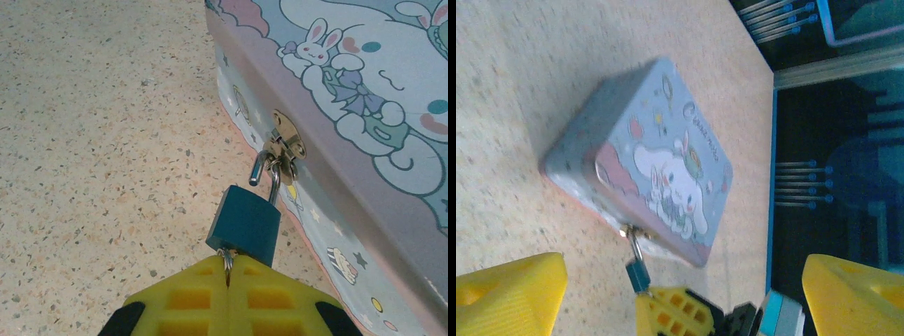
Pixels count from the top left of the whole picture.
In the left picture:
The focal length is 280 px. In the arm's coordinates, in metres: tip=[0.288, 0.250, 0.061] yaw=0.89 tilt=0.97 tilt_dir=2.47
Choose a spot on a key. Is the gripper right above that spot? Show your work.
Key: at (226, 261)
Spot straight below the gripper: (231, 289)
Gap right in the image: about 0.000 m
Gap up in the image: about 0.002 m
Image right, in the arm's axes = (cos(yaw), sin(yaw)) = (cos(0.89), sin(0.89)) = (0.629, 0.777)
Image up, in the arm's axes = (-sin(yaw), cos(yaw)) = (-0.777, 0.629)
Move = gap right * image right + gap up * image up = 0.000 * (0.629, 0.777) + 0.002 * (-0.777, 0.629) = (-0.002, 0.001) m
Goal = tip + move = (0.288, 0.250) + (-0.002, 0.001) = (0.286, 0.251) m
Length of the move = sqrt((-0.002)^2 + 0.001^2) = 0.002 m
Lined up (within 0.02 m)? 0.002 < 0.02, so yes
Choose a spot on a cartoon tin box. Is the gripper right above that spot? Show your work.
Cartoon tin box: at (364, 105)
Spot straight below the gripper: (231, 289)
Gap right in the image: about 0.048 m
Gap up in the image: about 0.050 m
Image right, in the arm's axes = (cos(yaw), sin(yaw)) = (cos(0.89), sin(0.89)) = (0.629, 0.777)
Image up, in the arm's axes = (-sin(yaw), cos(yaw)) = (-0.777, 0.629)
Move = gap right * image right + gap up * image up = 0.048 * (0.629, 0.777) + 0.050 * (-0.777, 0.629) = (-0.009, 0.069) m
Goal = tip + move = (0.288, 0.250) + (-0.009, 0.069) = (0.279, 0.319) m
Length of the move = sqrt((-0.009)^2 + 0.069^2) = 0.070 m
Lined up (within 0.02 m)? 0.070 >= 0.02, so no
